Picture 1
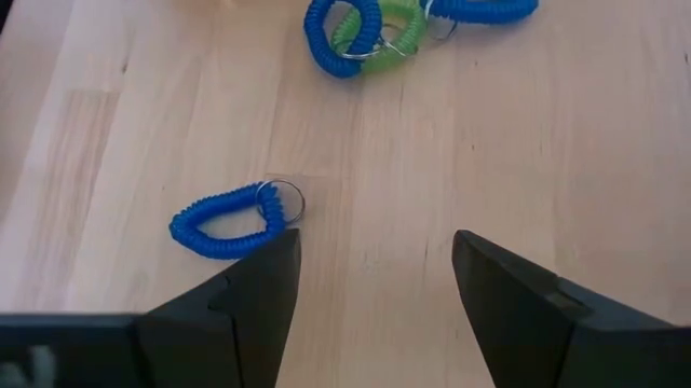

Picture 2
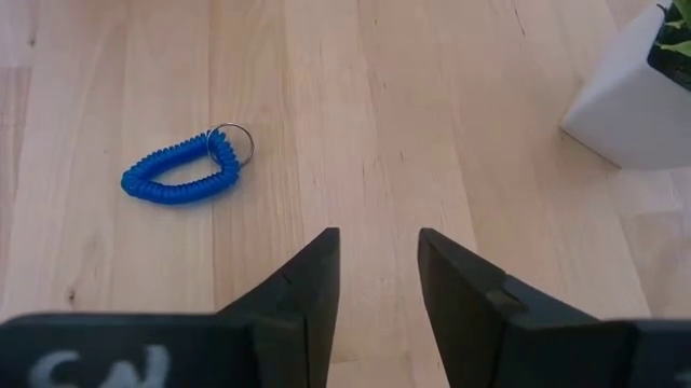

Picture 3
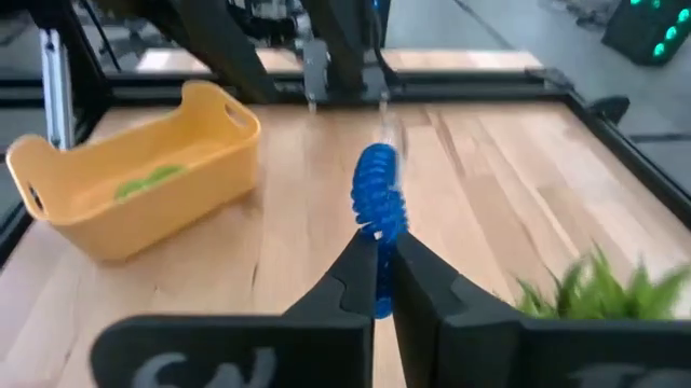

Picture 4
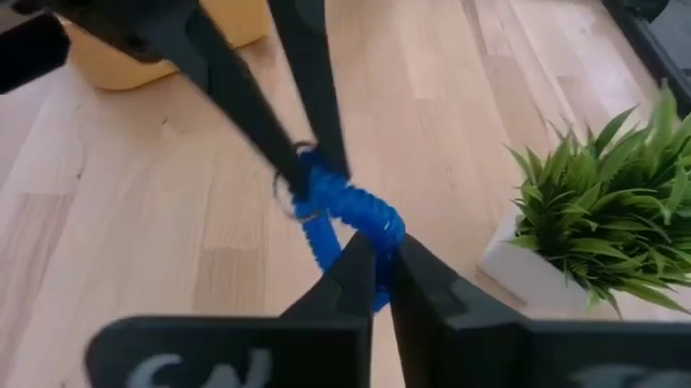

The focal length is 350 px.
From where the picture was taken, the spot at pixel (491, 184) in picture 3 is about 0.434 m away.
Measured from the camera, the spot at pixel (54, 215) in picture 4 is 0.245 m away.
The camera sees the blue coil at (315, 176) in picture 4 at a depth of 0.096 m.
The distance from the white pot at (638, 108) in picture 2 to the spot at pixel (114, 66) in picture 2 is 0.278 m.
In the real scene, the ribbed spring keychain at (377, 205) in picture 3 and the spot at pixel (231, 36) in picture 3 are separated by 0.078 m, point to point.
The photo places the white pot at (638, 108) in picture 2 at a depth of 0.171 m.
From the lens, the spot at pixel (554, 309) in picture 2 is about 0.062 m away.
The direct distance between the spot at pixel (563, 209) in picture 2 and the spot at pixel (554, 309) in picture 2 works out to 0.172 m.
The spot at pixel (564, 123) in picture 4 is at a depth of 0.383 m.
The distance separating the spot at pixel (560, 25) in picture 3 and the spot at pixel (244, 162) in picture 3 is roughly 3.413 m.
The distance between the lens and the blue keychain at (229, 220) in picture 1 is 0.174 m.
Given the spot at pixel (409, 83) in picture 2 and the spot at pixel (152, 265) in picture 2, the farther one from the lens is the spot at pixel (409, 83) in picture 2.
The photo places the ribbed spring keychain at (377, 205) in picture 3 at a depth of 0.102 m.
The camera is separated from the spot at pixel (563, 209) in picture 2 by 0.207 m.
